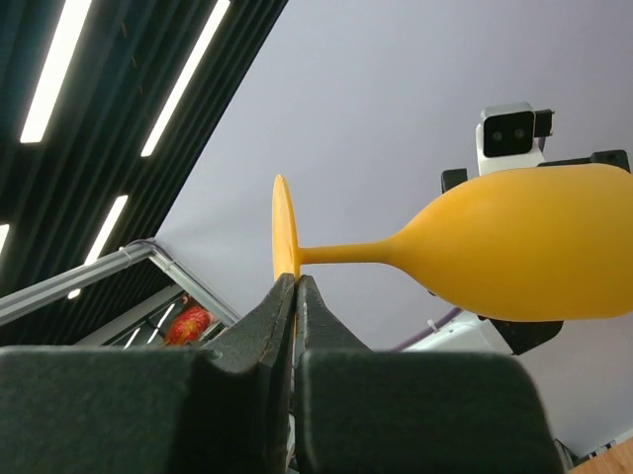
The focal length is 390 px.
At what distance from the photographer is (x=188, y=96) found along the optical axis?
9.455 ft

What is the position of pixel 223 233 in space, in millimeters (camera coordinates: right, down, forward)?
(-206, -2, 876)

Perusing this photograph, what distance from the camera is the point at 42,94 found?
71.17 inches

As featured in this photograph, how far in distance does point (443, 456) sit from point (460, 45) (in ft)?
2.331

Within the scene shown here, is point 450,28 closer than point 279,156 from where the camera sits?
Yes

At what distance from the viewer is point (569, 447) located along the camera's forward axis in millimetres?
748

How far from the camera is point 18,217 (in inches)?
90.34

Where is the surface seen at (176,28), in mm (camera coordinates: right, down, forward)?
(-825, -1243, 2292)

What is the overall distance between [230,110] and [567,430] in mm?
921

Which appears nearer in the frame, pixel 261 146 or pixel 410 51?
pixel 410 51

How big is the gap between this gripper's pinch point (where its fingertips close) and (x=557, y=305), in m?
0.112

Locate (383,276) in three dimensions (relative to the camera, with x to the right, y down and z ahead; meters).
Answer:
(0.140, 0.085, 0.774)

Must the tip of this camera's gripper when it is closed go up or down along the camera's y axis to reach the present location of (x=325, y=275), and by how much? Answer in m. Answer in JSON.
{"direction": "down", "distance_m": 0.066}

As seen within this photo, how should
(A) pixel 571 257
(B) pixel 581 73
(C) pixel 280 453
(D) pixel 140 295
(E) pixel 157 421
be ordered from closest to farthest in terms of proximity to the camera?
(E) pixel 157 421
(C) pixel 280 453
(A) pixel 571 257
(B) pixel 581 73
(D) pixel 140 295

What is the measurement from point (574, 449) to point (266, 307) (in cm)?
91.6

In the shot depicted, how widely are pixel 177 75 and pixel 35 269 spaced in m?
1.722

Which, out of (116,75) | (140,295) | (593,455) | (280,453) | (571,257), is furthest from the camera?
(140,295)

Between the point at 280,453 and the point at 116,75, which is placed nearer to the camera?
the point at 280,453

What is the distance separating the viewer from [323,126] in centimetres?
73.0

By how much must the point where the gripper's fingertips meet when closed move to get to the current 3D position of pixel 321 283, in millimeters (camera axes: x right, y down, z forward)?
(24, 86, 677)

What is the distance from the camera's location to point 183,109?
2.946 meters

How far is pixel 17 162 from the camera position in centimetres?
202.0

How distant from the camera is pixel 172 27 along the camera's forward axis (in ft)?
7.425

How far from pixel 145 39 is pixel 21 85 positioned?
71.4cm

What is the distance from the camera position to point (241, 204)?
33.02 inches

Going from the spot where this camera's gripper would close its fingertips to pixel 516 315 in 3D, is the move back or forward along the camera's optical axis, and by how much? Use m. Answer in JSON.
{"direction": "forward", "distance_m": 0.023}

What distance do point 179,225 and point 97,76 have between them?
1671 millimetres
